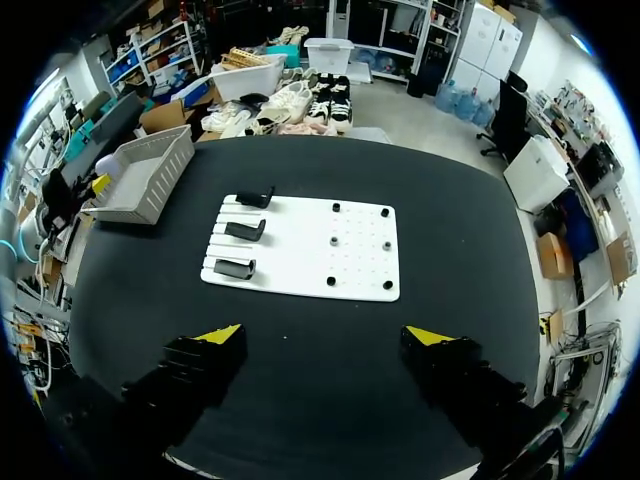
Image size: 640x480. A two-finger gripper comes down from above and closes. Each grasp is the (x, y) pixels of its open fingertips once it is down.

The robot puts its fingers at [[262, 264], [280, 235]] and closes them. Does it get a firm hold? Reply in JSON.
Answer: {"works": false, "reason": "slips"}

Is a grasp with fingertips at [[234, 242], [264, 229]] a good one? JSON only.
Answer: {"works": false, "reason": "finger_hits_object"}

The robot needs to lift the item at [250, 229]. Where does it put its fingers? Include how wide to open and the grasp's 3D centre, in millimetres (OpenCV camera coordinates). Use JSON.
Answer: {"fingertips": [[245, 248], [251, 222]], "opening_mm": 43, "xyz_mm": [-115, -24, 306]}

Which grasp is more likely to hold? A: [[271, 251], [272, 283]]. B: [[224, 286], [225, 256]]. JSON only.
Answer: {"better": "B", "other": "slips"}

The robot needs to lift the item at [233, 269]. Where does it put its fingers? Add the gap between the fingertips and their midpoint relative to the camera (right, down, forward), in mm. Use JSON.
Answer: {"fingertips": [[236, 286], [242, 259]], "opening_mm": 41, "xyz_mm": [-121, 31, 284]}

